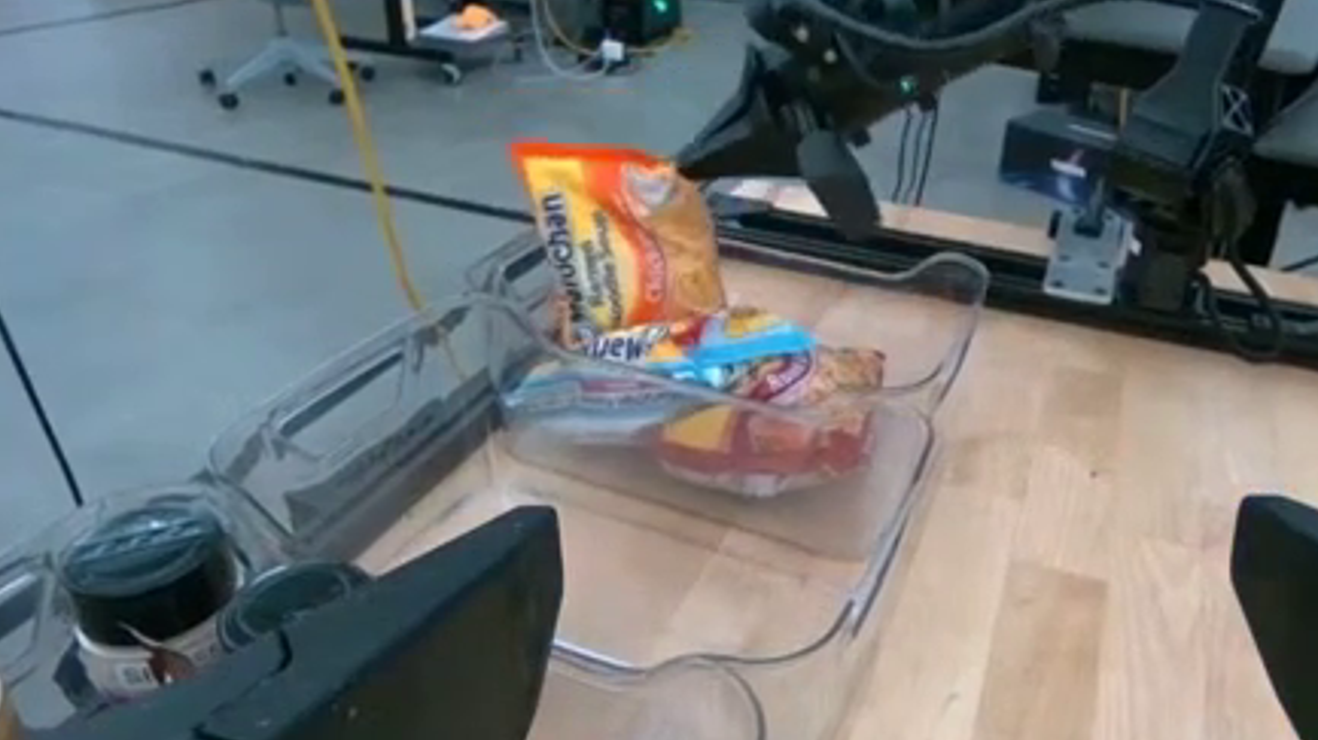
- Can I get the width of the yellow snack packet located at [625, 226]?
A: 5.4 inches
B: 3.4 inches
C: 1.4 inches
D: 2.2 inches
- B
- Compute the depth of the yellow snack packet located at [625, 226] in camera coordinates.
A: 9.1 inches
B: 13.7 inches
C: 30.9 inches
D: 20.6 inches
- D
